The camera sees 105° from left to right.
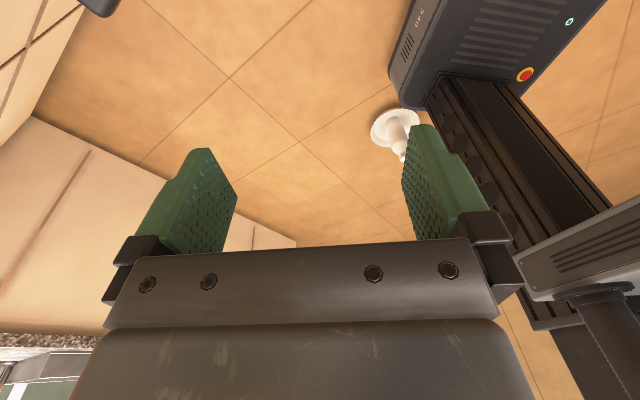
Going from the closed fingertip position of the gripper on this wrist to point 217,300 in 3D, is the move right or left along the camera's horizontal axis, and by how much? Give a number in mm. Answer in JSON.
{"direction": "left", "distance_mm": 22}

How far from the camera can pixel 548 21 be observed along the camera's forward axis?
700mm

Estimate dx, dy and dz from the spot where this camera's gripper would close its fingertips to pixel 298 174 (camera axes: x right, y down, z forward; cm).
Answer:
(-13.1, -14.2, 143.2)

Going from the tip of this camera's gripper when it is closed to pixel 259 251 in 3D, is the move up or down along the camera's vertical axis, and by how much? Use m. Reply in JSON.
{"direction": "down", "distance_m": 0.032}

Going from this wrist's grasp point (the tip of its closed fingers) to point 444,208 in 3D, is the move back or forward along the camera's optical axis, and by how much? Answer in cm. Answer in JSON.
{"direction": "back", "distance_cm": 5.0}

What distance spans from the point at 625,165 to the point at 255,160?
8.089 feet

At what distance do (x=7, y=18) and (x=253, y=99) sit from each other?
0.739m

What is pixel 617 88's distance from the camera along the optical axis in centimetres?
118.8

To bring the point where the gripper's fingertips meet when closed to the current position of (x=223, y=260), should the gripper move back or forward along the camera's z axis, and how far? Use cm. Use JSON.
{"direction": "back", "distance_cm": 6.0}

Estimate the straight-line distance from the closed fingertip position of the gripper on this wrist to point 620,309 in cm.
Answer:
47.8

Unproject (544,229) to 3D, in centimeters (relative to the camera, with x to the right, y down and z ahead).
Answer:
(44.7, 5.9, 49.6)

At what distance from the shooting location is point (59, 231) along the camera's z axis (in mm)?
1028

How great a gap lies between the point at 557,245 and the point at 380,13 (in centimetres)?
89.1

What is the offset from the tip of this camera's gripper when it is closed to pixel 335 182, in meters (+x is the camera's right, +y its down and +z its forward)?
(0.107, -0.099, 1.522)

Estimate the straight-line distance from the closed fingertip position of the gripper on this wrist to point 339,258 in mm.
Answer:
73

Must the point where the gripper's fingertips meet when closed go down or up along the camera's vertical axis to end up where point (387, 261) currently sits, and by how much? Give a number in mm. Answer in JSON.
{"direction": "down", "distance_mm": 33}

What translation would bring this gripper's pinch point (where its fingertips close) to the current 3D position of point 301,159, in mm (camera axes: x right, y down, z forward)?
(-104, -219, 1324)

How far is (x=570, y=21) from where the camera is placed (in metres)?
0.702

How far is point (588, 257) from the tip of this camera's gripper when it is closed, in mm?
446

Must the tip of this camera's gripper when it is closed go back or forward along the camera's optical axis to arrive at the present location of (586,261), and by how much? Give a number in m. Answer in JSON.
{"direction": "forward", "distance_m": 0.218}
